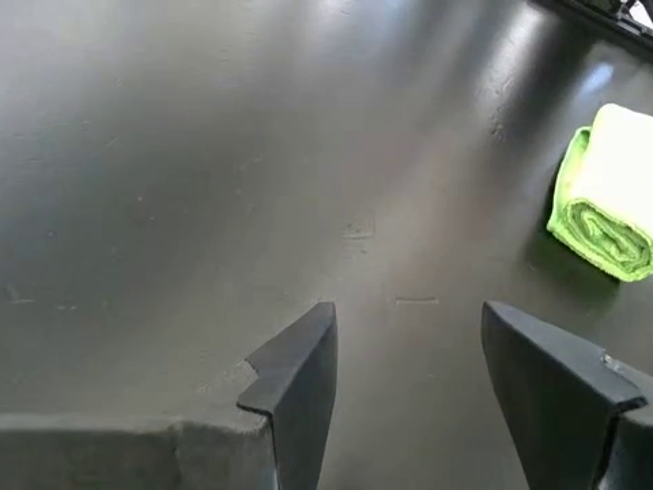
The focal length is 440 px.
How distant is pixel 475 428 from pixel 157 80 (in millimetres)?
237

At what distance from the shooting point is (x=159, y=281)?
17.5cm

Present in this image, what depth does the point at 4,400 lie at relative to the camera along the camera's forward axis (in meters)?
0.138

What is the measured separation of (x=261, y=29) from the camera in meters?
0.320

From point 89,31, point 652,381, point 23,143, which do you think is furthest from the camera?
point 89,31

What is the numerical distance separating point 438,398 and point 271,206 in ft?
0.375

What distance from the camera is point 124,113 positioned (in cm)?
22.9

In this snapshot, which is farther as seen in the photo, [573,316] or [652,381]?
[573,316]

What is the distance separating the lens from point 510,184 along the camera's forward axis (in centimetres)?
27.9

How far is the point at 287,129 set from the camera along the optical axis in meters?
0.254

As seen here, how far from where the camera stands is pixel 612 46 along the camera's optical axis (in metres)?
0.499

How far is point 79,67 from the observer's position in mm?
242

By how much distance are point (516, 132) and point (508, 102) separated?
0.043 meters

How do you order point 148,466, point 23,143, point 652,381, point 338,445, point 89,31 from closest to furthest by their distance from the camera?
point 148,466
point 652,381
point 338,445
point 23,143
point 89,31

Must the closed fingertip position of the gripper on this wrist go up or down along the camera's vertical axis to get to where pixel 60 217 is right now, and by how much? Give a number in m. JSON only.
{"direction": "up", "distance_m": 0.031}

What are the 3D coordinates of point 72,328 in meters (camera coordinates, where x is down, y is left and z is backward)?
(0.028, 0.085, -0.155)

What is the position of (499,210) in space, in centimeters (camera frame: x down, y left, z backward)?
(-2.1, -10.6, -25.9)

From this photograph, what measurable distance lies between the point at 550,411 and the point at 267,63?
0.277 m

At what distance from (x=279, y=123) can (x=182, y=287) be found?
122mm

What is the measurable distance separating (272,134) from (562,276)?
0.181 metres

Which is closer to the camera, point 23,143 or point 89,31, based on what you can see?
point 23,143

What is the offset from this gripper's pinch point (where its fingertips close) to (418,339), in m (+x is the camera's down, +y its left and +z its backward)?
(0.021, -0.019, -0.079)

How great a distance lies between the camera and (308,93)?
0.929 feet

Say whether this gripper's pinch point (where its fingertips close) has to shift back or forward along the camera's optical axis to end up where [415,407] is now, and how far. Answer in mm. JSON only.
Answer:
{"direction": "forward", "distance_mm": 59}

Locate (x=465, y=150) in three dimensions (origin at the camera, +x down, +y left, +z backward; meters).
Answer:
(-0.064, -0.095, -0.290)

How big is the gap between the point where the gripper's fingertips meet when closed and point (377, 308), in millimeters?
83

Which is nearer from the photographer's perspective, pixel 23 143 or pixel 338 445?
pixel 338 445
